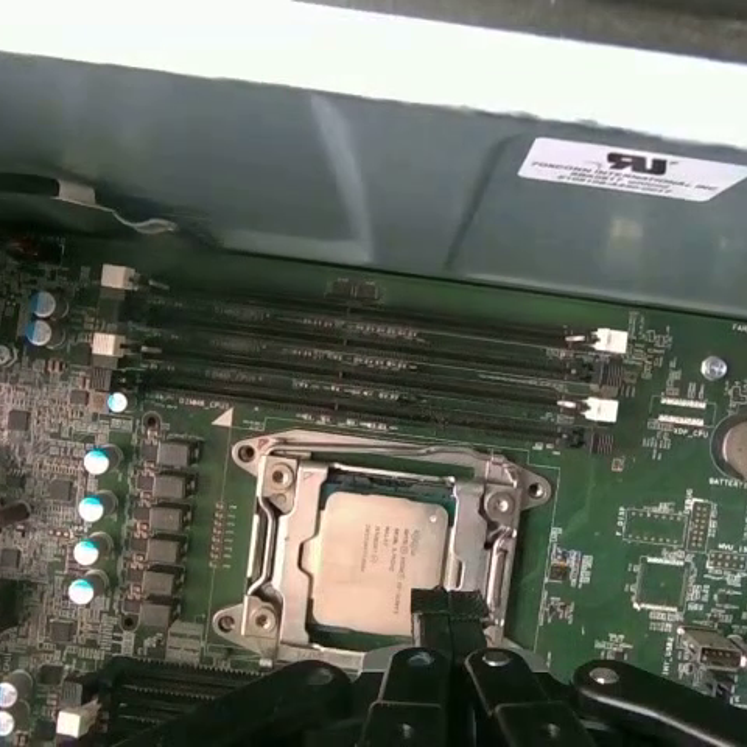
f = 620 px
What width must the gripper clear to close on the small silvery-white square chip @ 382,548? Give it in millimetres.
43 mm or so.
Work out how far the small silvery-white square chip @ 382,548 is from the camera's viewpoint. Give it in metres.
Estimated at 0.194 m.
